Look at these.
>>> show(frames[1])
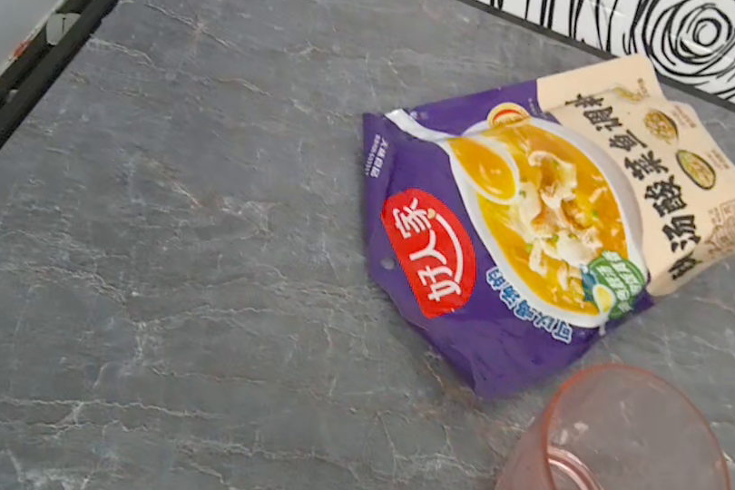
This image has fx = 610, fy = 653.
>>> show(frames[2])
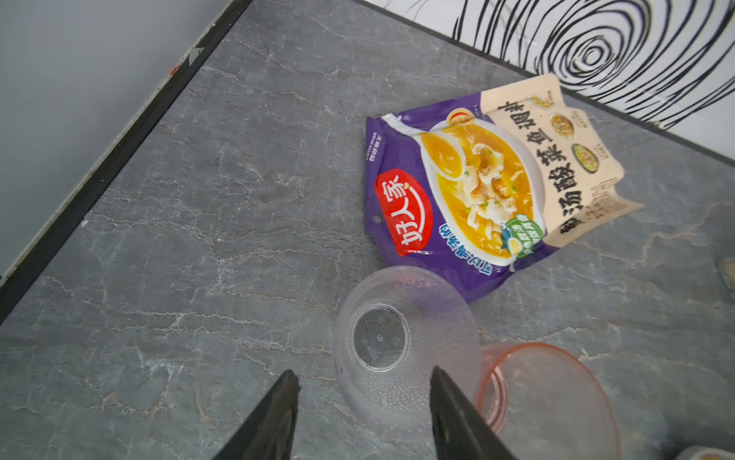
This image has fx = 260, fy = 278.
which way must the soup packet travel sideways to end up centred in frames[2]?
left

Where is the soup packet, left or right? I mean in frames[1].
right

